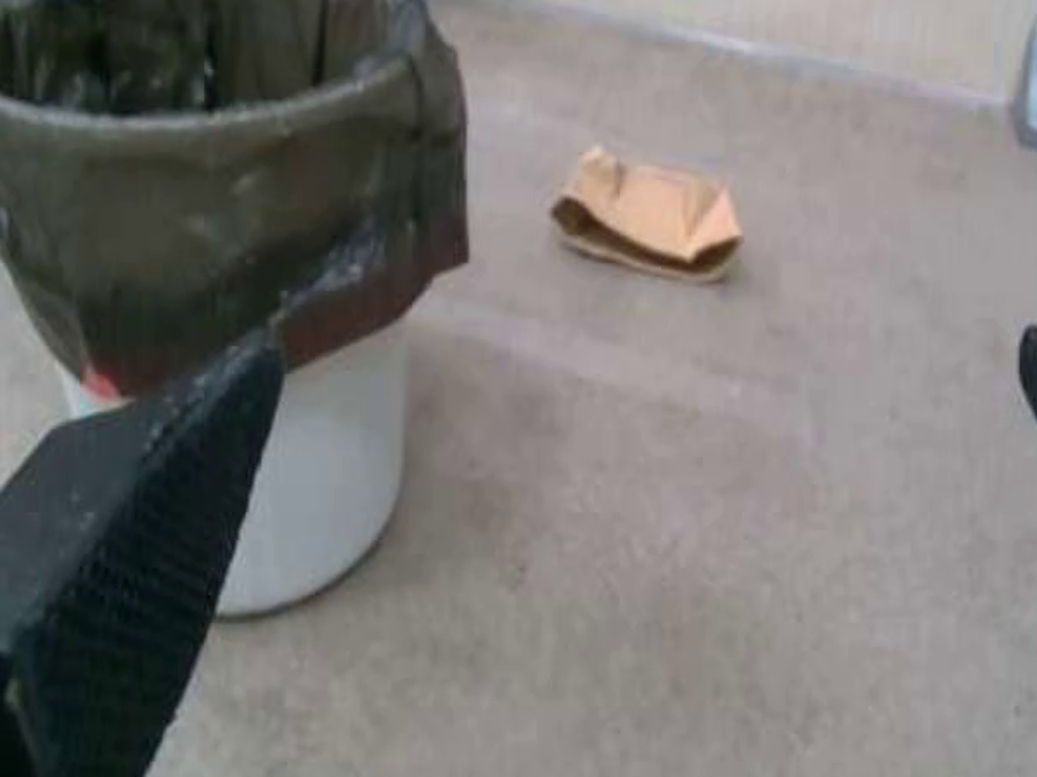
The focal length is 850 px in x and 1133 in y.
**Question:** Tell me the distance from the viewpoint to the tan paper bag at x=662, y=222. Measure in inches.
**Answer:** 34.7 in or so.

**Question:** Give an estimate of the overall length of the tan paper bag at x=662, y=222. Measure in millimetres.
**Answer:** Probably 187 mm.

